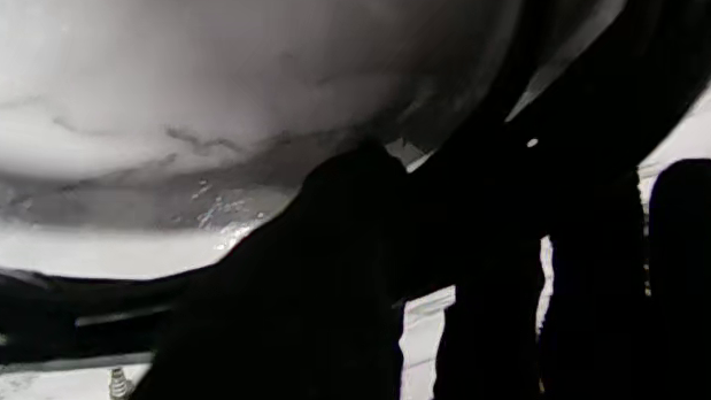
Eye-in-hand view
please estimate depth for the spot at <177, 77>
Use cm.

9.3 centimeters.

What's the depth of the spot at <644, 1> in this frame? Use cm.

9.3 centimeters.

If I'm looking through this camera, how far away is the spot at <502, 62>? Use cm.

10.1 centimeters.

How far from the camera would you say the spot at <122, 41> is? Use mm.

85 millimeters.

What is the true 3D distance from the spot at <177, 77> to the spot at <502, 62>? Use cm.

4.9 centimeters.

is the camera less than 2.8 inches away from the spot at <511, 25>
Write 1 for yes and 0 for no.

0

